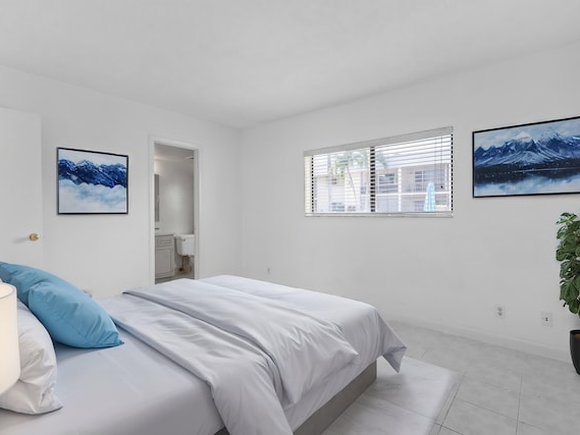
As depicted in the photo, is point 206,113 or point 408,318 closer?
point 408,318

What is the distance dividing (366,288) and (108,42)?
3.45 meters

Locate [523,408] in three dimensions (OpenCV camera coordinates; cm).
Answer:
(146, 119, 202)

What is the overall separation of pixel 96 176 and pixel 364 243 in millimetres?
3111

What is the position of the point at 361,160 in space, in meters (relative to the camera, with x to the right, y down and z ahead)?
(0.87, -0.69, 4.01)

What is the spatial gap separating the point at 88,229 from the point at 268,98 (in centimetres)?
249

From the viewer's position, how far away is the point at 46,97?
3.43m

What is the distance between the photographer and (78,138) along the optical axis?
365cm

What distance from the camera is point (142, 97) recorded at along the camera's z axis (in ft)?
12.9

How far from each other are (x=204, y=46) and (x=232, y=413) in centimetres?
263

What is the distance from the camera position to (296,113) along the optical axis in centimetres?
453

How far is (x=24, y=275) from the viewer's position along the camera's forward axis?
169 cm

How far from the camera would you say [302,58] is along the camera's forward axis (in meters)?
2.93

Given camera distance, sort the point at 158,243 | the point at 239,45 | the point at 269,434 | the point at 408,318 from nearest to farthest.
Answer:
the point at 269,434 → the point at 239,45 → the point at 408,318 → the point at 158,243

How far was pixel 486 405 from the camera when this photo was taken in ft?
6.76

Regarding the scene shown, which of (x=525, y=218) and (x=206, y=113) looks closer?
(x=525, y=218)

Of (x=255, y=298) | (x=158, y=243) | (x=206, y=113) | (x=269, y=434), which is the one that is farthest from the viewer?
(x=158, y=243)

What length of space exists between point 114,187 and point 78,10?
2.01m

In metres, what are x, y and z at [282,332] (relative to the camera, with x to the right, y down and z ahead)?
(-0.03, 0.59, 1.71)

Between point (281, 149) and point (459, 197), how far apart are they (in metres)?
2.51

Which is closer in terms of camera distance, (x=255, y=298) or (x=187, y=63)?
(x=255, y=298)

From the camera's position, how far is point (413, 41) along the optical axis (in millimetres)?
2615

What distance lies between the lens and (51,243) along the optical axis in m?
3.48
